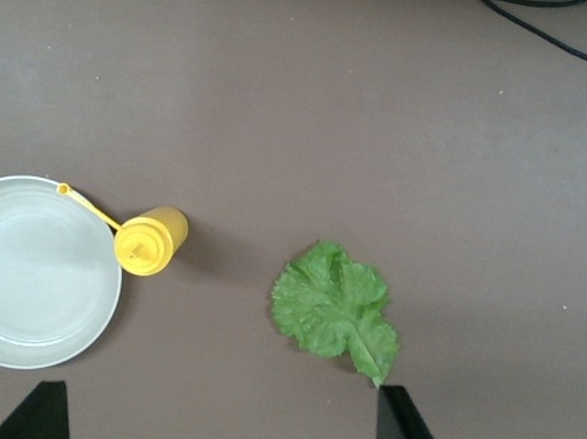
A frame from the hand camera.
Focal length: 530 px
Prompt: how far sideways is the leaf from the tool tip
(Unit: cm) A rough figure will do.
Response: 9 right

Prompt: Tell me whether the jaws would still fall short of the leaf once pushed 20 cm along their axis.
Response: yes

